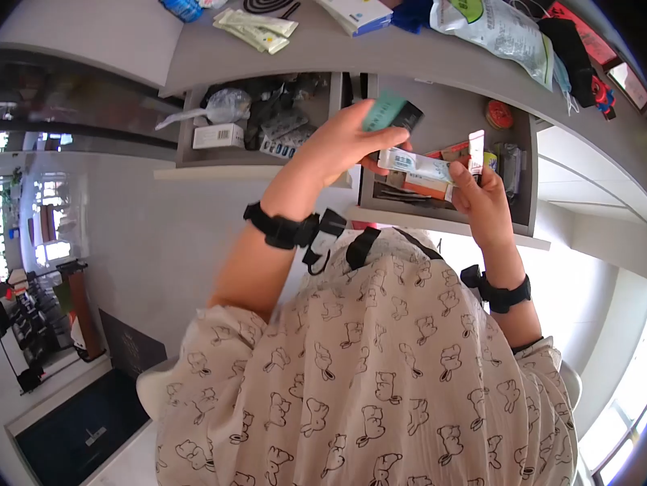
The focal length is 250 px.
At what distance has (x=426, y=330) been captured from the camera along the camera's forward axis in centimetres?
21.7

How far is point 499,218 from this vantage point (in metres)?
0.230

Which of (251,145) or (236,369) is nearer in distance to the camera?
(236,369)

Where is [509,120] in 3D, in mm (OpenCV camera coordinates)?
(393, -257, 359)

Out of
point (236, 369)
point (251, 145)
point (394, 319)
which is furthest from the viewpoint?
point (251, 145)

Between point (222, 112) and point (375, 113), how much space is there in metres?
0.316

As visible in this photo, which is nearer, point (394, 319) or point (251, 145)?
point (394, 319)

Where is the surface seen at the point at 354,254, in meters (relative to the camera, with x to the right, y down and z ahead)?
(0.046, 0.017, 0.363)

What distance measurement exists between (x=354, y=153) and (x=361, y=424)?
0.764 feet

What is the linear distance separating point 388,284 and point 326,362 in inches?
4.38

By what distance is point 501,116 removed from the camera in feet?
1.195

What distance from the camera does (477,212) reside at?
0.803 ft

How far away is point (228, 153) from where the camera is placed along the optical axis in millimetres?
469

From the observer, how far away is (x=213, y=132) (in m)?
0.431

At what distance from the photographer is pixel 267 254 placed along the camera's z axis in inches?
10.55

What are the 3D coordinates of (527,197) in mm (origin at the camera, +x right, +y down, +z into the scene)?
(383, -88, 339)

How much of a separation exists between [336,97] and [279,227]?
0.866 feet

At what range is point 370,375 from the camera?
0.166 m

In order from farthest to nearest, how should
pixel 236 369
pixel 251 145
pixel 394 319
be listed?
1. pixel 251 145
2. pixel 394 319
3. pixel 236 369

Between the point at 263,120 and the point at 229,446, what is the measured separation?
0.521 metres

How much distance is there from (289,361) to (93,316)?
2.907m

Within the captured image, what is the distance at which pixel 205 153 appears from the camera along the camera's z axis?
0.458m
